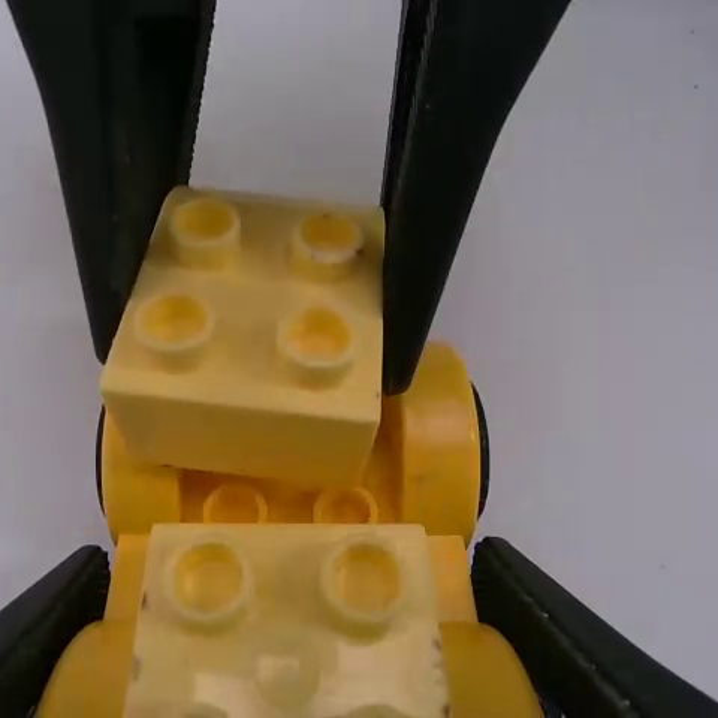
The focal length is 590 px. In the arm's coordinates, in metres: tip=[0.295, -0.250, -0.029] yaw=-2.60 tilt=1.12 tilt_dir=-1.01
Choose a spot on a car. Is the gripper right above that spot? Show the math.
Car: pixel (442, 434)
Where the gripper would land: (291, 576)
Error right in the picture ≈ 0.022 m
Error up in the picture ≈ 0.012 m
Picture right, in the arm's axes = (cos(yaw), sin(yaw)) = (cos(-2.60), sin(-2.60)) = (-0.857, -0.516)
Picture up, in the arm's axes = (-sin(yaw), cos(yaw)) = (0.516, -0.857)
Move = error right * picture right + error up * picture up = 0.022 * (-0.857, -0.516) + 0.012 * (0.516, -0.857) = (-0.013, -0.022) m
Target = tip + move = (0.295, -0.250) + (-0.013, -0.022) = (0.282, -0.272) m
Distance to move = sqrt((-0.013)^2 + (-0.022)^2) = 0.026 m
Lined up (within 0.02 m)? 0.026 >= 0.02, so no
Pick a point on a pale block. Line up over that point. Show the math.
Pale block: pixel (246, 359)
Where the gripper would land: (291, 576)
Error right in the picture ≈ -0.004 m
Error up in the picture ≈ 0.012 m
Picture right, in the arm's axes = (cos(yaw), sin(yaw)) = (cos(-2.60), sin(-2.60)) = (-0.857, -0.516)
Picture up, in the arm's axes = (-sin(yaw), cos(yaw)) = (0.516, -0.857)
Move = error right * picture right + error up * picture up = -0.004 * (-0.857, -0.516) + 0.012 * (0.516, -0.857) = (0.010, -0.008) m
Target = tip + move = (0.295, -0.250) + (0.010, -0.008) = (0.305, -0.258) m
Distance to move = sqrt(0.010^2 + (-0.008)^2) = 0.013 m
Already lined up (within 0.02 m)? 0.013 < 0.02, so yes
